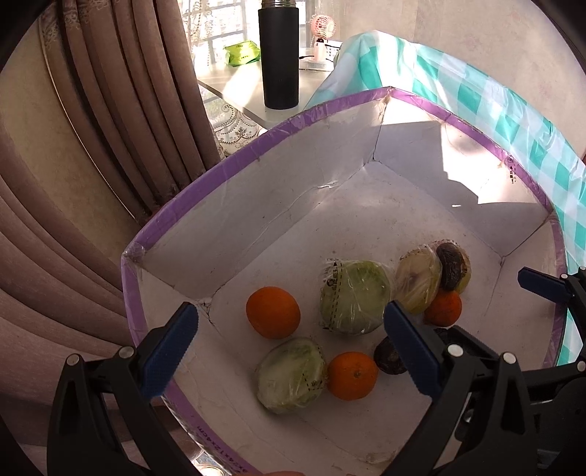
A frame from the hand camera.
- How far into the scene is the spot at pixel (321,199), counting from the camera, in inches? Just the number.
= 10.1
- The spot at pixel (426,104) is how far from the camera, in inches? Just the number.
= 7.3
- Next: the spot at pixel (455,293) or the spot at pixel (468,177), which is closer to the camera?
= spot at pixel (455,293)
